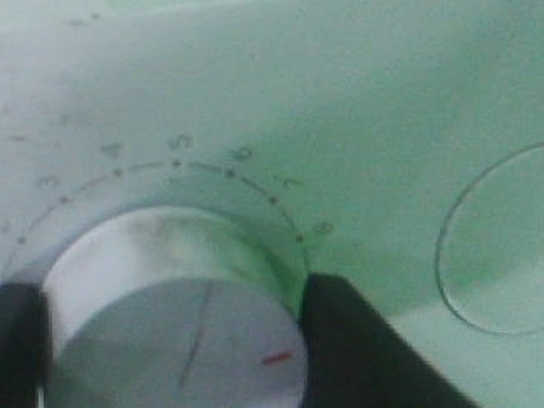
Is the round flat button at <536, 235> on the left or right of the gripper as seen in the photo? Answer in a sentence.
Answer: In this image, the round flat button at <536, 235> sits on the gripper's right.
Along the line the hand is pointing, how far ahead of the fingertips does the round flat button at <536, 235> lie? Answer in a sentence.
Answer: Looking down the gripper's axis, the fingertips are behind the round flat button at <536, 235> by 0.017 m.
